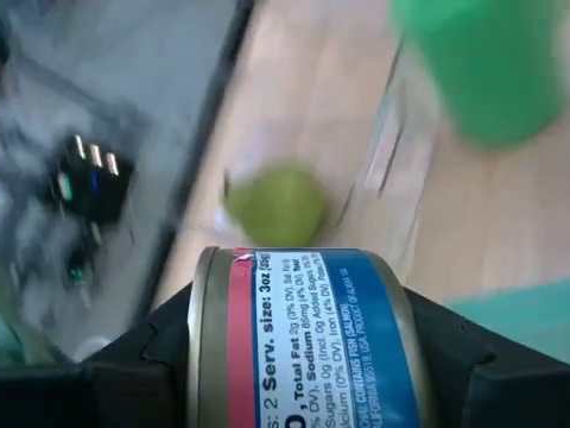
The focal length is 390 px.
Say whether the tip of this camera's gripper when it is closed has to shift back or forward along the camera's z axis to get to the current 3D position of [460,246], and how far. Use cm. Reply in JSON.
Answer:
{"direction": "forward", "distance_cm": 17.0}

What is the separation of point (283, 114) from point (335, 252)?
0.387m

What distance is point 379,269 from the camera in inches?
3.35

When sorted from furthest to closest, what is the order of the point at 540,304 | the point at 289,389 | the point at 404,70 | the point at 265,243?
the point at 404,70
the point at 265,243
the point at 540,304
the point at 289,389

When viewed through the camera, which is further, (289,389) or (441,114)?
(441,114)

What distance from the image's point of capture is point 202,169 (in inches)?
20.17

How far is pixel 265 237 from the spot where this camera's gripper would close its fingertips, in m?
0.210

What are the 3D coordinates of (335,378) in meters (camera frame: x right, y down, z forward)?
(0.008, 0.028, 0.066)

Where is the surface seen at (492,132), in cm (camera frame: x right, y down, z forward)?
(13.8, -5.5, 26.8)

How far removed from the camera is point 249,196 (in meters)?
0.307

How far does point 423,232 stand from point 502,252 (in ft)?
0.180

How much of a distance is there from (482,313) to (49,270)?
2309mm

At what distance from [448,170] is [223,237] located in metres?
0.240

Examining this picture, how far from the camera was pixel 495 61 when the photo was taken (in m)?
0.212

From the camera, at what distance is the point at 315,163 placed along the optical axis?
0.394 meters

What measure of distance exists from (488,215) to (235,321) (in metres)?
0.255

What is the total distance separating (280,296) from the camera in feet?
0.247

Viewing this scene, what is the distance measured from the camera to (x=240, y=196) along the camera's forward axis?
11.97 inches

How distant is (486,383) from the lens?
0.057 meters

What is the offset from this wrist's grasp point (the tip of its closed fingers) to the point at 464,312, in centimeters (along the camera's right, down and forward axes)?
(11.6, 4.4, 15.0)

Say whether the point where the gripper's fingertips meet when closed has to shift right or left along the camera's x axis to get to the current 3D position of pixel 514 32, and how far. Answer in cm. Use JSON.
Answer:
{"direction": "right", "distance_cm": 11.5}

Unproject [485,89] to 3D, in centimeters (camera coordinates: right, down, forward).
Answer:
(11.5, -7.1, 23.0)

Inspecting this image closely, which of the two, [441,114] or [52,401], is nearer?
[52,401]

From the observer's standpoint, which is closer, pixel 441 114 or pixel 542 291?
pixel 542 291

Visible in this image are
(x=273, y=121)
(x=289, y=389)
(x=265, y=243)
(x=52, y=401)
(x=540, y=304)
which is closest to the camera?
(x=52, y=401)

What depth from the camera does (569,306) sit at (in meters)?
0.231

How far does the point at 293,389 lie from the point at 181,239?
0.436 meters
